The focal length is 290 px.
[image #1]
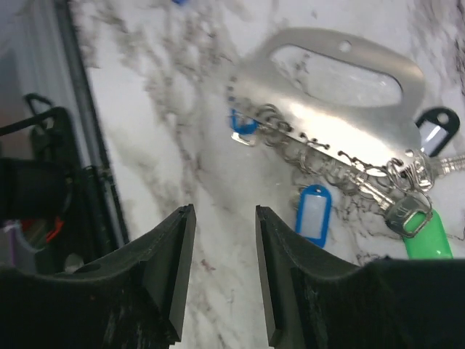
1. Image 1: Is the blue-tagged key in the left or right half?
Right
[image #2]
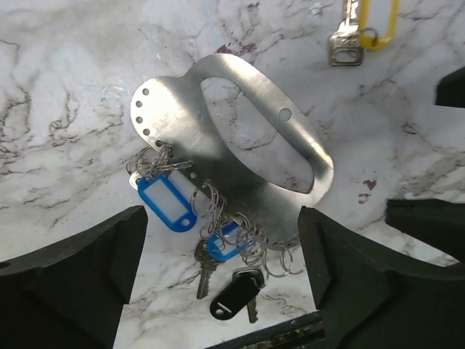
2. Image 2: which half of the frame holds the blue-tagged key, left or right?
Left
